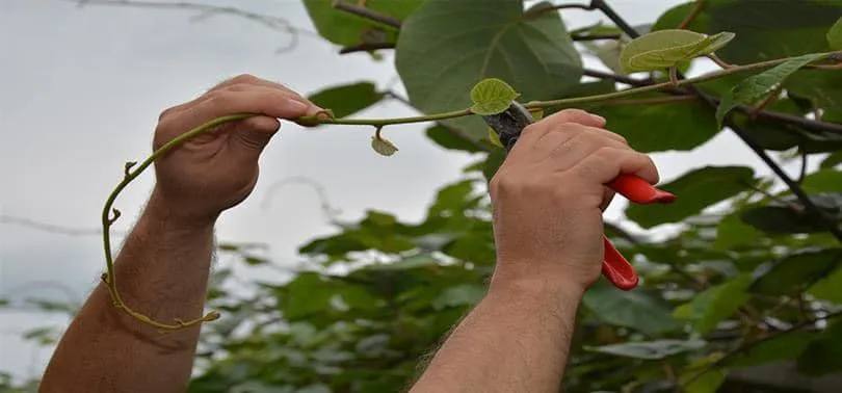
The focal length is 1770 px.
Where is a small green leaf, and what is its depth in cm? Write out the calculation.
Pixel: (693, 193)
Endpoints: (629, 218), (752, 169)
Size in the image = sqrt((752 - 629)**2 + (218 - 169)**2) = 132 px
Actual size ~ 13.5 cm
Distance from the camera = focal length * actual size / size in the image = 1770 * 13.5 / 132 = 181.0 cm
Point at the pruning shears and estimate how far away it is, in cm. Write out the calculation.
Pixel: (620, 184)
Endpoints: (507, 109), (638, 278)
Size in the image = sqrt((638 - 507)**2 + (278 - 109)**2) = 214 px
Actual size ~ 15.6 cm
Distance from the camera = focal length * actual size / size in the image = 1770 * 15.6 / 214 = 129.0 cm
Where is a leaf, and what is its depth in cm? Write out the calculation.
Pixel: (660, 123)
Endpoints: (585, 107), (718, 129)
Size in the image = sqrt((718 - 585)**2 + (129 - 107)**2) = 135 px
Actual size ~ 13.2 cm
Distance from the camera = focal length * actual size / size in the image = 1770 * 13.2 / 135 = 173.1 cm
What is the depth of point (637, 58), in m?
1.28
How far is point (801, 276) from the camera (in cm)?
182.8
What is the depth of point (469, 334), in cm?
126.7
